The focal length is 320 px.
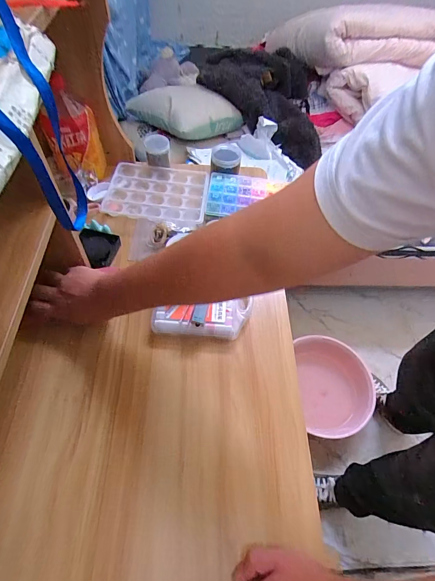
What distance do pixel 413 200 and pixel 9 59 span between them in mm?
290

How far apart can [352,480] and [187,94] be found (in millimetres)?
1339

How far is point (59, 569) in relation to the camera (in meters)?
0.39

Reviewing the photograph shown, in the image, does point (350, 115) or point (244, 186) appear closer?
point (244, 186)

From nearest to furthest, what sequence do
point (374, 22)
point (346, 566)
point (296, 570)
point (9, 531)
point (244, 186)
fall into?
point (296, 570), point (9, 531), point (244, 186), point (346, 566), point (374, 22)

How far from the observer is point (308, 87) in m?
1.33

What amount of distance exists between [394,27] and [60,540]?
1.74 meters

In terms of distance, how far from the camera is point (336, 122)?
1280 millimetres

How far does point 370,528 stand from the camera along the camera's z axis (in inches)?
39.16

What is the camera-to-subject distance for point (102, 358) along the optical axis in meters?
0.50

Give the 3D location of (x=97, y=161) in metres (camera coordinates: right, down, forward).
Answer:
(-0.250, -0.269, 0.658)

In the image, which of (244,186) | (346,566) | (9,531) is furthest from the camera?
(346,566)

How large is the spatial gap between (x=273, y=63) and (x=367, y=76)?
353 mm

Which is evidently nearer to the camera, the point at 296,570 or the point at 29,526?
the point at 296,570

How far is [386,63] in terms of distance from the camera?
1.18m

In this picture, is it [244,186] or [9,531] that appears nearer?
[9,531]

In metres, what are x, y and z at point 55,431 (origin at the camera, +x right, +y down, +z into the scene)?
(-0.234, 0.204, 0.456)

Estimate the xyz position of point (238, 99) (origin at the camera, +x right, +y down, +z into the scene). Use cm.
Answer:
(7.9, -70.9, 117.4)

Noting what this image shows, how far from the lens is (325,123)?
4.272ft

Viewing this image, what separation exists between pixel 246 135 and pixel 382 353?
1.02 meters

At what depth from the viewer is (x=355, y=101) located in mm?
1194

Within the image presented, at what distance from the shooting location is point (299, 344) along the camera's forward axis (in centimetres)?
123.6

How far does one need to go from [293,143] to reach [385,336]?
37.31 inches
